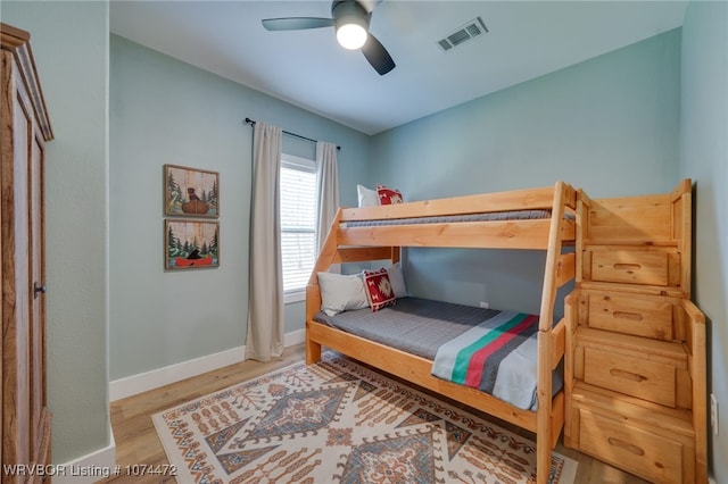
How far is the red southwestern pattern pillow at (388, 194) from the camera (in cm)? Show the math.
Opposite edges: (377, 195), (402, 195)
True size ≈ 26.4 cm
Size in the image = 402 − 377 = 25 px
Focal length ≈ 290 px
Depth = focal length × true size ÷ size in the image = 290 × 26.4 ÷ 25 = 306.2 cm
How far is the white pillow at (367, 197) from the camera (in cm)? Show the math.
Opposite edges: (359, 184), (359, 207)
True size ≈ 25.2 cm
Size in the image = 207 − 184 = 23 px
Depth = focal length × true size ÷ size in the image = 290 × 25.2 ÷ 23 = 317.7 cm
